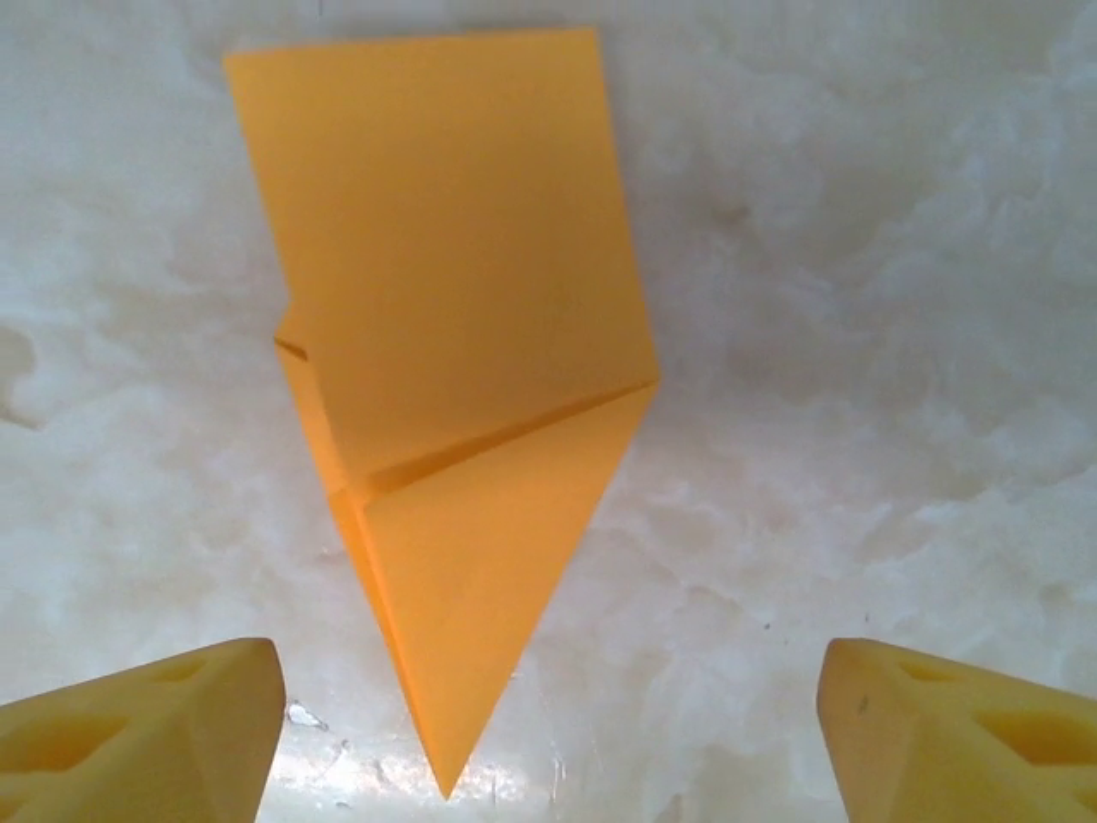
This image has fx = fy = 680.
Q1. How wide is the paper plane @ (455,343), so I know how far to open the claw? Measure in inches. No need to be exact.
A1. 4 inches

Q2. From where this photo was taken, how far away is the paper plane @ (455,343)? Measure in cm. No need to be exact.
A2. Maybe 17 centimetres.

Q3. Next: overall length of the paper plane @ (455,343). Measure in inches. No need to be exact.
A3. It's about 6 inches long.

